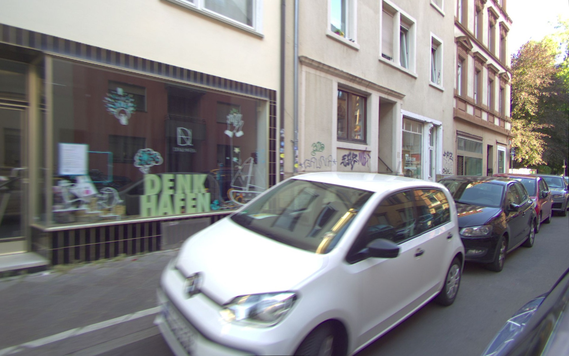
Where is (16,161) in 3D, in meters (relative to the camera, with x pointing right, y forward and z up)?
(-6.34, 7.06, 0.31)

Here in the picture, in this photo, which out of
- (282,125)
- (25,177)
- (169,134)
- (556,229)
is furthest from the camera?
(556,229)

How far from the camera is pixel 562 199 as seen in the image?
1086 cm

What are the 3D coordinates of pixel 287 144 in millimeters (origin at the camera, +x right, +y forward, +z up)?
(155, 6926, 682)

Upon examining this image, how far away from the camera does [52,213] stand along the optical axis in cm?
417

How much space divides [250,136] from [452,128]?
1047cm

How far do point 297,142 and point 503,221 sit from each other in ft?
13.5

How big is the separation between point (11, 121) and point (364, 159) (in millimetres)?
9388

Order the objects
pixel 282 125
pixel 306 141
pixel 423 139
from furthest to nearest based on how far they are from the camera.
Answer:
pixel 423 139
pixel 306 141
pixel 282 125

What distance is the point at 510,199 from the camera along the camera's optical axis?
5065 mm

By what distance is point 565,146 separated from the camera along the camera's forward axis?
103ft

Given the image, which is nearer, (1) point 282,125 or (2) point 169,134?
(2) point 169,134

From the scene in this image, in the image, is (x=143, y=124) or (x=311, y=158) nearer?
(x=143, y=124)

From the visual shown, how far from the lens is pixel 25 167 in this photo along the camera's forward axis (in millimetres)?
4366

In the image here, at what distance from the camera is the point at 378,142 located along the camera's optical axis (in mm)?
10808

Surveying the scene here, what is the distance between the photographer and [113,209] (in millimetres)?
4828

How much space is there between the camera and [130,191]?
5250mm

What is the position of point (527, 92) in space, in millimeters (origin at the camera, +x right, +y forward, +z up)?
(25379, 30233, 8144)

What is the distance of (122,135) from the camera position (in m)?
5.08

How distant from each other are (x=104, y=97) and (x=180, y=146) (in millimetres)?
1571

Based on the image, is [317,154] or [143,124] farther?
[317,154]

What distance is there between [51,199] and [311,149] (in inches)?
208

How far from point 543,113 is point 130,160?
4712 cm
